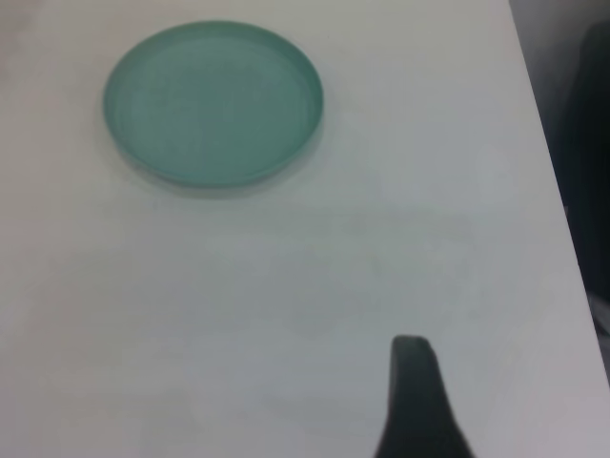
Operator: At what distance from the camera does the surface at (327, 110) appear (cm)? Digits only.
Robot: 57.5
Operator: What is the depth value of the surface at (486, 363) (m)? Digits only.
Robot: 0.451
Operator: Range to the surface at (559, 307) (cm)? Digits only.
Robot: 48.0
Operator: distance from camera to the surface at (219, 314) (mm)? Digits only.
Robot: 457
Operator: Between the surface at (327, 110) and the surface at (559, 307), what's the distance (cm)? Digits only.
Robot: 27.8
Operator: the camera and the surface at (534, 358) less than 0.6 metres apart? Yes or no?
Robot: yes
